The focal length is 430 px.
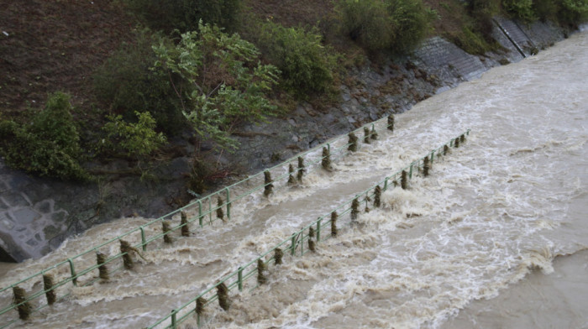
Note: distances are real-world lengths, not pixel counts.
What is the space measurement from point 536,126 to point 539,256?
8.54 metres

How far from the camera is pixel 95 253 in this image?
9.54 meters

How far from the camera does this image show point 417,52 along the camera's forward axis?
22.4 meters

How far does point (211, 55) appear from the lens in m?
13.2

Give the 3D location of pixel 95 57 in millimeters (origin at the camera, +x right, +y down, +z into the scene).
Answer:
(-6497, -3503, 13992)

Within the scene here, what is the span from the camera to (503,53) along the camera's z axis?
27.0 metres

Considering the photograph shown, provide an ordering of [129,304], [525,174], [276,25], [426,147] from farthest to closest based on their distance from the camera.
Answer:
1. [276,25]
2. [426,147]
3. [525,174]
4. [129,304]

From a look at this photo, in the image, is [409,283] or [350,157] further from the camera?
[350,157]

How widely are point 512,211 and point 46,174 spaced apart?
37.2 ft

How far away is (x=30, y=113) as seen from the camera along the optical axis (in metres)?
11.1

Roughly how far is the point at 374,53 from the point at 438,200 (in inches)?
454

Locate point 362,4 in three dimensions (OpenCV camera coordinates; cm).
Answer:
(321, -751, 2008)

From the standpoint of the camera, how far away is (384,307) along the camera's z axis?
7789 millimetres

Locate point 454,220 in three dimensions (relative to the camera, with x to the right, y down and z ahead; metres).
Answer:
(3.87, 1.35, 10.34)

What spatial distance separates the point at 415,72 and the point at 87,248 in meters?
17.2

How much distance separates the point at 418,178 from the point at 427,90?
9977 millimetres

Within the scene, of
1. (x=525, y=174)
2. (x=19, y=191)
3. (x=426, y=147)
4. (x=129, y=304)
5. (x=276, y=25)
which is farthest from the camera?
(x=276, y=25)

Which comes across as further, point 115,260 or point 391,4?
point 391,4

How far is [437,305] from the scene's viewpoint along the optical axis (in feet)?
25.5

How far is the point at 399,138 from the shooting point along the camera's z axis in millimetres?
15719

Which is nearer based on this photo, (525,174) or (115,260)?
(115,260)

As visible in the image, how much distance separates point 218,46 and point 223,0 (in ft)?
11.4

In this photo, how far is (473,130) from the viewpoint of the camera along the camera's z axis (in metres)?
15.7
